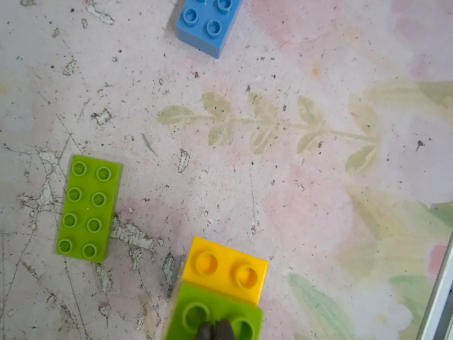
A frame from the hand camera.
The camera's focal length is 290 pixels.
If this photo were flipped top-to-bottom, would the yellow brick at (225, 271) be to the left or right of the green building block at (93, 174)?
right
In a mirror-image copy of this photo, is the yellow brick at (225, 271) to the left or right of the green building block at (93, 174)?
left
Starting at the camera, which would the arm touch after the longer straight move, the green building block at (93, 174) or the yellow brick at (225, 271)?
the green building block
